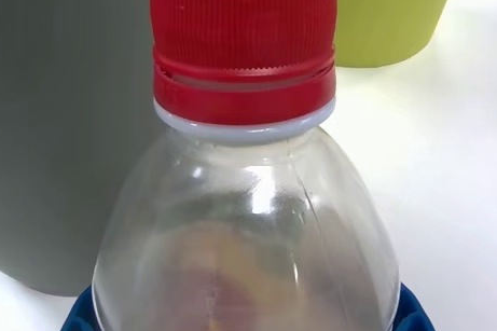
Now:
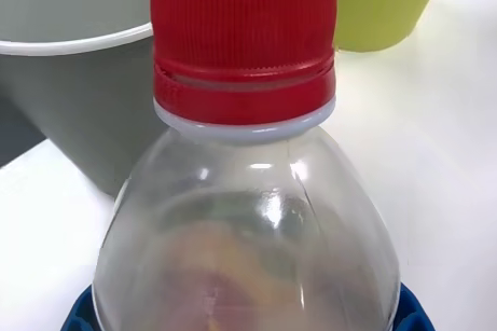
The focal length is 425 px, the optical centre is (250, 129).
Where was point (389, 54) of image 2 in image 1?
[404, 71]
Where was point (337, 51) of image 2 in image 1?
[337, 73]
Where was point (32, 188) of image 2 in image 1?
out of view
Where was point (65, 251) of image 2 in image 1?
out of view
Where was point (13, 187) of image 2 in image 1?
out of view
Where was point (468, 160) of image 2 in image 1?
out of view
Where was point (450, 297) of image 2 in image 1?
out of view
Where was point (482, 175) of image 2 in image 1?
out of view
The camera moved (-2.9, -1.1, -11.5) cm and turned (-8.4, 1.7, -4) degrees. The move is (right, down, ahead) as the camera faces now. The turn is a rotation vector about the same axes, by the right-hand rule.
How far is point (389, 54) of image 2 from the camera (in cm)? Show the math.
Match in image 1: (404, 71)
Lens distortion: small
Corrected for the turn = (404, 71) rotated by (8.4, -1.7, 4) degrees = (400, 18)
Parallax in y = 18 − 54 = -36 px
Pixels from centre = 18 − 129 = -111 px
Depth = (focal length × move down − pixels from centre × move ahead) ÷ parallax = (425 × (-1.1) − (-111) × (-11.5)) ÷ (-36) = (-467.5 − 1276.5) ÷ (-36) = -1744 ÷ (-36) = 48.4 cm
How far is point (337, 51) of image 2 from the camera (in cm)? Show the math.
Match in image 1: (337, 73)
Lens distortion: small
Corrected for the turn = (337, 73) rotated by (8.4, -1.7, 4) degrees = (332, 14)
Parallax in y = 14 − 51 = -37 px
Pixels from centre = 14 − 129 = -115 px
Depth = (focal length × move down − pixels from centre × move ahead) ÷ parallax = (425 × (-1.1) − (-115) × (-11.5)) ÷ (-37) = (-467.5 − 1322.5) ÷ (-37) = -1790 ÷ (-37) = 48.4 cm
